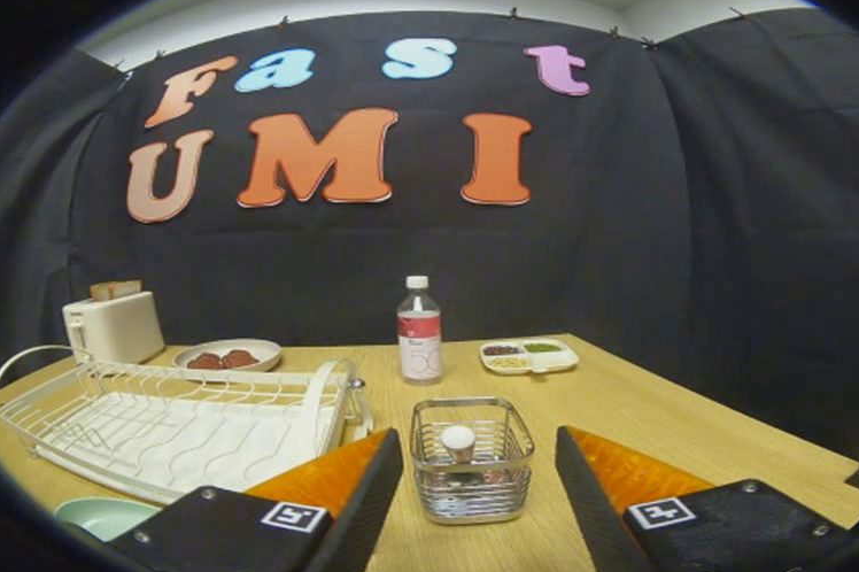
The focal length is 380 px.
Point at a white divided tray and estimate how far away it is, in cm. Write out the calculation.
Pixel: (529, 355)
Endpoints: (480, 356), (578, 356)
Size in the image = 578 - 480 = 98 px
True size ≈ 16.4 cm
Depth = focal length * true size / size in the image = 380 * 16.4 / 98 = 63.6 cm
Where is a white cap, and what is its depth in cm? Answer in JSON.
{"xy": [418, 284], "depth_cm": 50.0}
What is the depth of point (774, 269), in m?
0.661
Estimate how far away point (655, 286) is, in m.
0.846
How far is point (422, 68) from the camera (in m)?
0.693
